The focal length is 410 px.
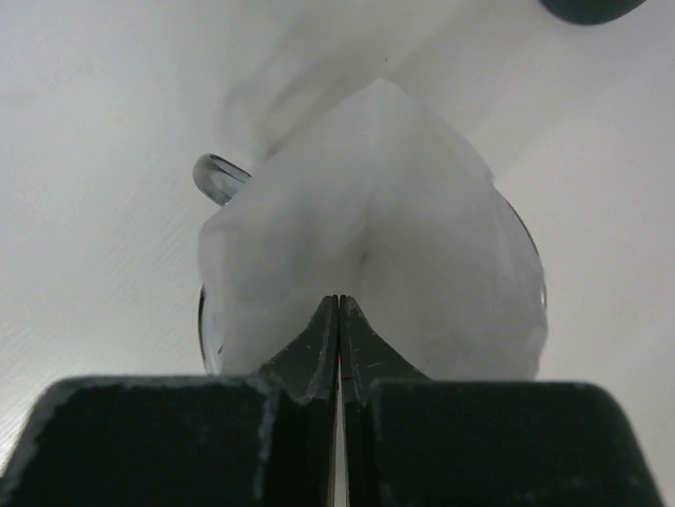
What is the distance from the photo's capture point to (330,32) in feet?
0.84

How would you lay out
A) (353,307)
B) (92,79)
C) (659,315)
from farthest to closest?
(659,315) > (92,79) > (353,307)

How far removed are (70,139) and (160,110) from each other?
0.06m

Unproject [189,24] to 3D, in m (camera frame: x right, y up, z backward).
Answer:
(-0.092, 0.140, -0.247)

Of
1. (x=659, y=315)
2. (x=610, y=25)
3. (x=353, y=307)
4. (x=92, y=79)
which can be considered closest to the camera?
(x=353, y=307)

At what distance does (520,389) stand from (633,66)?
335 millimetres

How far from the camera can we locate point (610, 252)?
30.7 cm

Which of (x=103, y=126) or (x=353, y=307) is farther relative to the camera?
(x=103, y=126)

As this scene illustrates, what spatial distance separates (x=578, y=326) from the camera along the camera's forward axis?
318 millimetres

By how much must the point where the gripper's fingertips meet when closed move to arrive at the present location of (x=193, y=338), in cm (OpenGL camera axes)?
(-10.4, -4.1, -14.1)

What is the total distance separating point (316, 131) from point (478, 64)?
0.11 m

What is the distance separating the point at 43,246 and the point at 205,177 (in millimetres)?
118

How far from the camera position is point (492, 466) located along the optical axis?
30 millimetres

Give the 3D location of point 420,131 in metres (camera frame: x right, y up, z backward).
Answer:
(0.051, 0.082, -0.271)

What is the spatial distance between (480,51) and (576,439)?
0.29 meters

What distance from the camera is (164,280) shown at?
0.28m

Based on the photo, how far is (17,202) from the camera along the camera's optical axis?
26.0cm

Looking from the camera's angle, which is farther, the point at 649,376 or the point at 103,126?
the point at 649,376

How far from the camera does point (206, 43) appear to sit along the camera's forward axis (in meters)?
0.25

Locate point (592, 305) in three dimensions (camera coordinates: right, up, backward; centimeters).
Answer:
(19.3, -3.8, -31.5)

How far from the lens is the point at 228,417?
0.106 ft

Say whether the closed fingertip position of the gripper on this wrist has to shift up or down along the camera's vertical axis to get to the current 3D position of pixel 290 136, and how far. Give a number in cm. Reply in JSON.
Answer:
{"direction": "up", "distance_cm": 9.4}

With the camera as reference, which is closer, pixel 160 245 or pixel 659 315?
pixel 160 245

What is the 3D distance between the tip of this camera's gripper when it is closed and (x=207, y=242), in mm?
136

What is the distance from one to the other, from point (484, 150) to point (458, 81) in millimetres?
48

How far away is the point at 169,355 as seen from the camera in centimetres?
29.2

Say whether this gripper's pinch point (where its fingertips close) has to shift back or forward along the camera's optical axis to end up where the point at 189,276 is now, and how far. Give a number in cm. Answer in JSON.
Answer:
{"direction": "forward", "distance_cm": 13.1}
